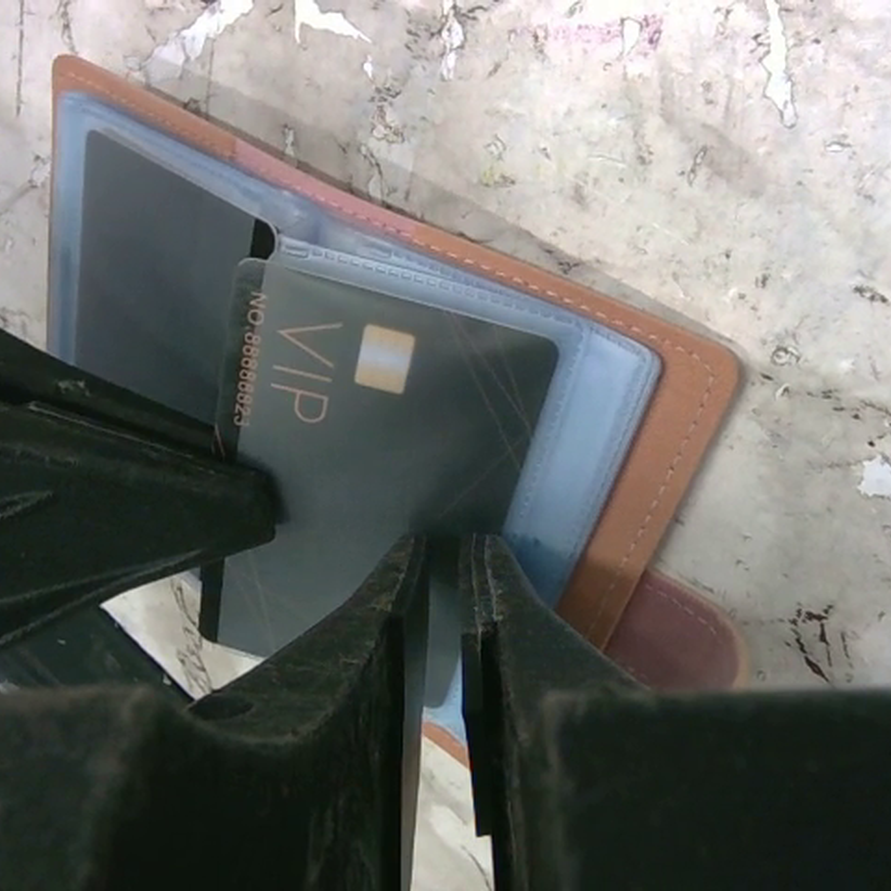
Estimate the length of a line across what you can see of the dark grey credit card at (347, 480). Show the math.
True size ≈ 5.1 cm
Edge pixels: (239, 450), (501, 524)
Size in pixels = sqrt((501 - 239)^2 + (524 - 450)^2) = 272 px
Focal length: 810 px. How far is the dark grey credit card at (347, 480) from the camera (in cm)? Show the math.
Distance from the camera = focal length * true size / size in pixels = 810 * 5.1 / 272 = 15.2 cm
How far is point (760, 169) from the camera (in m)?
0.119
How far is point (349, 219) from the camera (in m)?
0.150
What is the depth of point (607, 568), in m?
0.142
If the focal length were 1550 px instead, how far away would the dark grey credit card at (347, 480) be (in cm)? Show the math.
Distance from the camera = focal length * true size / size in pixels = 1550 * 5.1 / 272 = 29.1 cm
